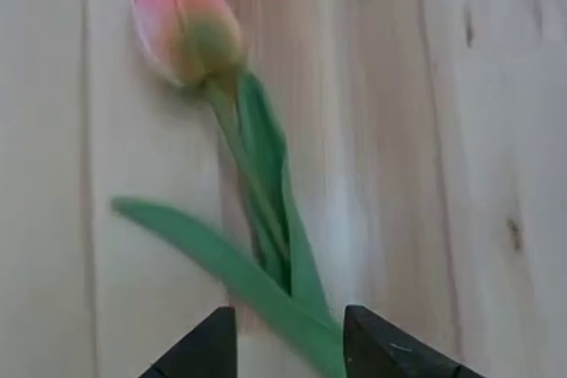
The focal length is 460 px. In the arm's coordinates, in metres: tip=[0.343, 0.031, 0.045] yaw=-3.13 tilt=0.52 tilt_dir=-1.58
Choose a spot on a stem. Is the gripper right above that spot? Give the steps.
Stem: at (223, 111)
Where the gripper would land: (277, 327)
Error right in the image ≈ -0.019 m
Error up in the image ≈ 0.075 m
Image right, in the arm's axes = (cos(yaw), sin(yaw)) = (cos(-3.13), sin(-3.13)) = (-1.000, -0.012)
Image up, in the arm's axes = (-sin(yaw), cos(yaw)) = (0.012, -1.000)
Move = error right * image right + error up * image up = -0.019 * (-1.000, -0.012) + 0.075 * (0.012, -1.000) = (0.020, -0.075) m
Target = tip + move = (0.343, 0.031) + (0.020, -0.075) = (0.363, -0.044) m
Length of the move = sqrt(0.020^2 + (-0.075)^2) = 0.078 m
Lined up (within 0.02 m)? 0.078 >= 0.02, so no
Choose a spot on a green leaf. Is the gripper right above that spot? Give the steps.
Green leaf: at (261, 129)
Where the gripper would land: (277, 327)
Error right in the image ≈ -0.006 m
Error up in the image ≈ 0.069 m
Image right, in the arm's axes = (cos(yaw), sin(yaw)) = (cos(-3.13), sin(-3.13)) = (-1.000, -0.012)
Image up, in the arm's axes = (-sin(yaw), cos(yaw)) = (0.012, -1.000)
Move = error right * image right + error up * image up = -0.006 * (-1.000, -0.012) + 0.069 * (0.012, -1.000) = (0.007, -0.069) m
Target = tip + move = (0.343, 0.031) + (0.007, -0.069) = (0.350, -0.038) m
Length of the move = sqrt(0.007^2 + (-0.069)^2) = 0.069 m
Lined up (within 0.02 m)? 0.069 >= 0.02, so no
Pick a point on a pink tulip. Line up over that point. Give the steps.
Pink tulip: at (189, 29)
Where the gripper would land: (277, 327)
Error right in the image ≈ -0.028 m
Error up in the image ≈ 0.085 m
Image right, in the arm's axes = (cos(yaw), sin(yaw)) = (cos(-3.13), sin(-3.13)) = (-1.000, -0.012)
Image up, in the arm's axes = (-sin(yaw), cos(yaw)) = (0.012, -1.000)
Move = error right * image right + error up * image up = -0.028 * (-1.000, -0.012) + 0.085 * (0.012, -1.000) = (0.029, -0.085) m
Target = tip + move = (0.343, 0.031) + (0.029, -0.085) = (0.372, -0.054) m
Length of the move = sqrt(0.029^2 + (-0.085)^2) = 0.090 m
Lined up before moving (within 0.02 m)? 0.090 >= 0.02, so no
